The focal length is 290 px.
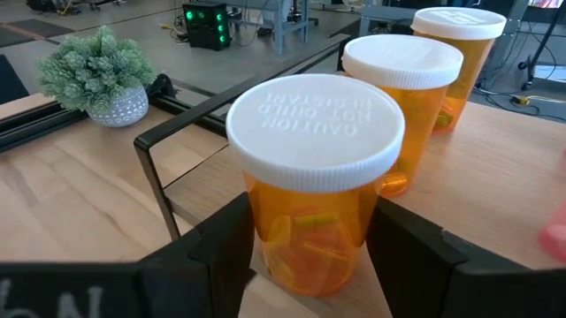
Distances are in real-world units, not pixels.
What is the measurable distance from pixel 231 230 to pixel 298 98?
42 mm

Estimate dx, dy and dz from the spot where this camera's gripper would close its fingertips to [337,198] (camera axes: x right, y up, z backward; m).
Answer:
(0.003, 0.008, 0.038)

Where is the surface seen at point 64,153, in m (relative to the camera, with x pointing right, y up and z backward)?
(-0.328, 0.006, -0.421)

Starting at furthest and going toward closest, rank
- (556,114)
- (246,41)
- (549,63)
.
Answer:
(246,41) → (549,63) → (556,114)

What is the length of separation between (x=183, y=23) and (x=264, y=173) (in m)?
4.52

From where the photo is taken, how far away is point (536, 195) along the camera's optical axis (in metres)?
0.14

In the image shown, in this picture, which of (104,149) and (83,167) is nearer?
(83,167)

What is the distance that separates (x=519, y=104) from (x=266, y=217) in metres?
2.82

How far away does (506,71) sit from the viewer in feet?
8.65

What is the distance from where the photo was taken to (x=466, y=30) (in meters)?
0.15

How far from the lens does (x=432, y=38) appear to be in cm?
16.0

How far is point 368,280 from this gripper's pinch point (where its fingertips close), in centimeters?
3.6

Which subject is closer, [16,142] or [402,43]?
[402,43]

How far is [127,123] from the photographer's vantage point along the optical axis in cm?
46.2

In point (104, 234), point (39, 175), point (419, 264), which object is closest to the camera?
point (419, 264)

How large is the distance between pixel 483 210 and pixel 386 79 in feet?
0.26

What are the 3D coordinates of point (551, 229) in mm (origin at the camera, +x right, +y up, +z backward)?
(109, -29, -114)

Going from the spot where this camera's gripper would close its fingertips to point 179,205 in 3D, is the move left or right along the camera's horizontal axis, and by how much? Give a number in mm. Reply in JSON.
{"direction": "left", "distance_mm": 61}

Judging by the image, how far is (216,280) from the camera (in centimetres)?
6.0

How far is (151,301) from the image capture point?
0.119ft

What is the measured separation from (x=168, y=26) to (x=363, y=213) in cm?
470.8

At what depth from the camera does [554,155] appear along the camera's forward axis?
0.527 ft

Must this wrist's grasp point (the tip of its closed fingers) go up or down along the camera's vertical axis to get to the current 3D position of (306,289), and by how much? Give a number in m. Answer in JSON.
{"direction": "down", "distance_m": 0.029}

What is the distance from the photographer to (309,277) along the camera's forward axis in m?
0.10

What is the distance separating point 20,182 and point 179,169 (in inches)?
8.18

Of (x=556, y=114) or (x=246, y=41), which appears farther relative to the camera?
(x=246, y=41)

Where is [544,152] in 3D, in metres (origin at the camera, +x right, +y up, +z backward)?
(0.152, 0.003, -0.163)
